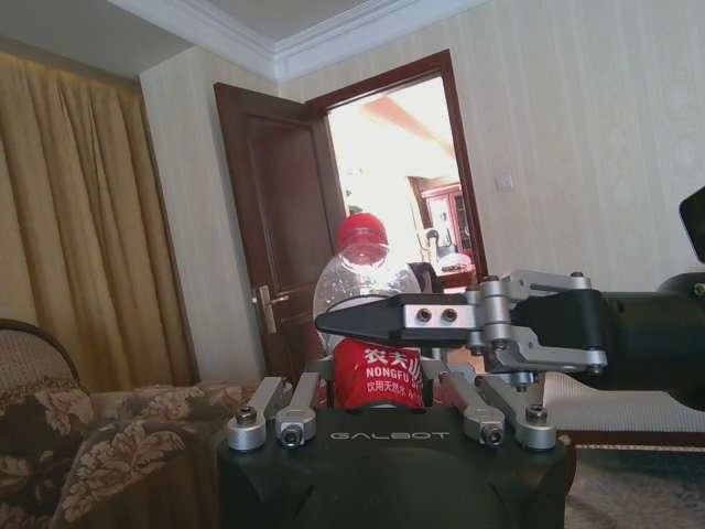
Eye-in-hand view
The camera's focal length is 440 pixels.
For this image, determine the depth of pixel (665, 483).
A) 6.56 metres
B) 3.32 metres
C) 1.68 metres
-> C)
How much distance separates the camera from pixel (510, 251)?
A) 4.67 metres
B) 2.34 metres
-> B)
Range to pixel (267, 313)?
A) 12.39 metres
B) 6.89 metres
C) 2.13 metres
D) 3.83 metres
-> C)
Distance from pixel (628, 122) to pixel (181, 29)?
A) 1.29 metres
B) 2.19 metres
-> B)
